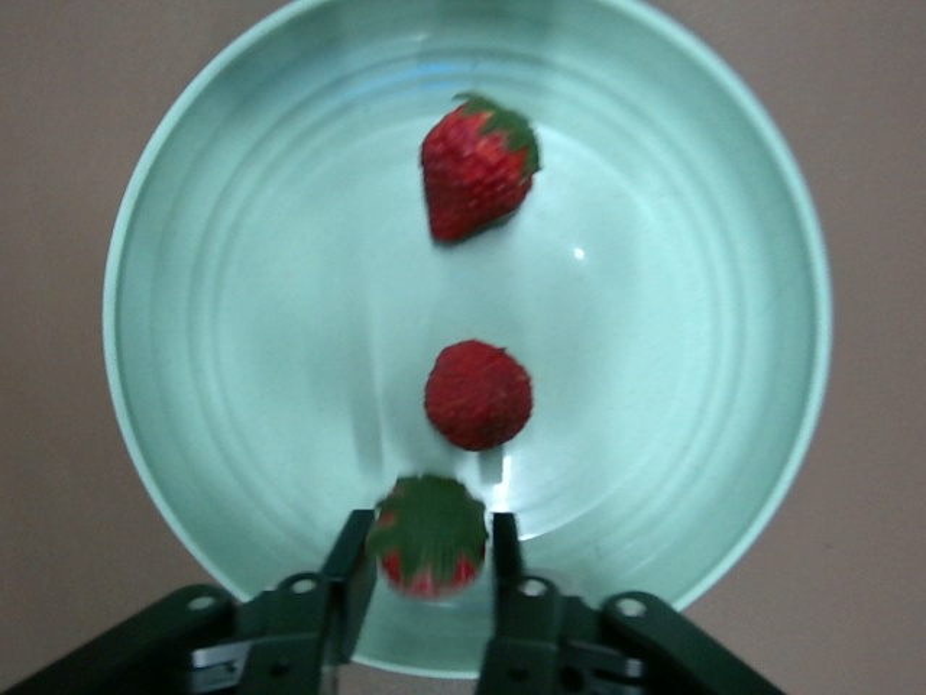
How much should the claw move across and up or down to aim at the plate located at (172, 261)?
left 75 millimeters, then up 89 millimeters
